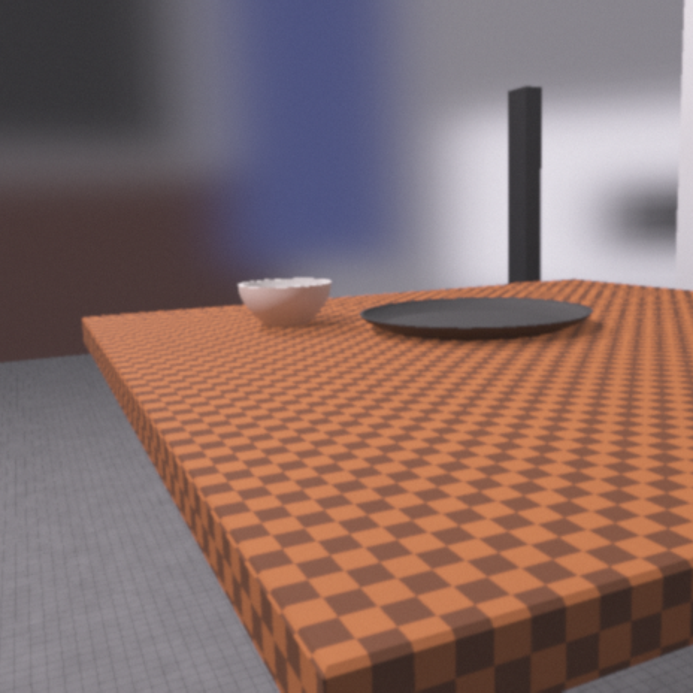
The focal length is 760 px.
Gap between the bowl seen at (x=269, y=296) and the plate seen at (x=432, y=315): 41 millimeters
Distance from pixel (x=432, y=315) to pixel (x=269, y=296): 166 millimeters
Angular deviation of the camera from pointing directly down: 80 degrees
